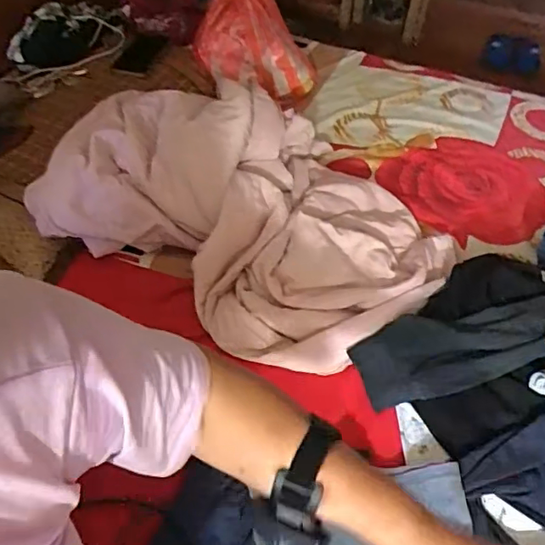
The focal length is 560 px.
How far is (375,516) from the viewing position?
391 millimetres

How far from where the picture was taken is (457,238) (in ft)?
3.105

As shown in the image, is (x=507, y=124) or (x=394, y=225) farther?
(x=507, y=124)

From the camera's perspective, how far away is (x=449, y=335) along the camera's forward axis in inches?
28.87

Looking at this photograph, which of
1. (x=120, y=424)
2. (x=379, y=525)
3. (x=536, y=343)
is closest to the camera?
(x=120, y=424)

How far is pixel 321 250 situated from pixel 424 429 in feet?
0.894

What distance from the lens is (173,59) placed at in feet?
3.775

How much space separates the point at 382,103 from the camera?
47.01 inches

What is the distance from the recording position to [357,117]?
3.786 feet

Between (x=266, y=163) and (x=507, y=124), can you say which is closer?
(x=266, y=163)

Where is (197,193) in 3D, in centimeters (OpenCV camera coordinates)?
(-10.9, -11.4, 81.7)

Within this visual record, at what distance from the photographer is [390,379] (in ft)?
2.417

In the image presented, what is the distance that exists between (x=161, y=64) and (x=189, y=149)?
1.483 feet

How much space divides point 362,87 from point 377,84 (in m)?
0.036

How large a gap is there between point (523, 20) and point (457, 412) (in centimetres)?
215.0

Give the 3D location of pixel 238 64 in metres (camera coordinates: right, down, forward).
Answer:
(-0.066, -0.407, 1.105)

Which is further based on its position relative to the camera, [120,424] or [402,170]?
[402,170]

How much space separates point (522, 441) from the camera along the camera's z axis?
647 millimetres

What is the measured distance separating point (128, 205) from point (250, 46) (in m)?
0.477

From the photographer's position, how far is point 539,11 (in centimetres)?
230.1

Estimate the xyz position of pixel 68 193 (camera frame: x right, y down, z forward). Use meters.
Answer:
(-0.293, -0.114, 0.807)

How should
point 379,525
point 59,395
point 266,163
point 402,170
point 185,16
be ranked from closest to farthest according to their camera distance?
point 59,395, point 379,525, point 266,163, point 402,170, point 185,16

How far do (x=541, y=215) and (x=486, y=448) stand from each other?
49.8cm
